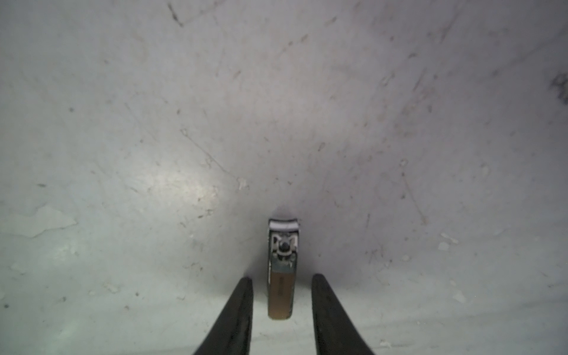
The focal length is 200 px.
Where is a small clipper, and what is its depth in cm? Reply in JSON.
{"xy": [282, 230], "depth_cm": 8.1}
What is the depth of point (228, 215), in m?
0.086
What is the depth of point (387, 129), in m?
0.077
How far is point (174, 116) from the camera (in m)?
0.072
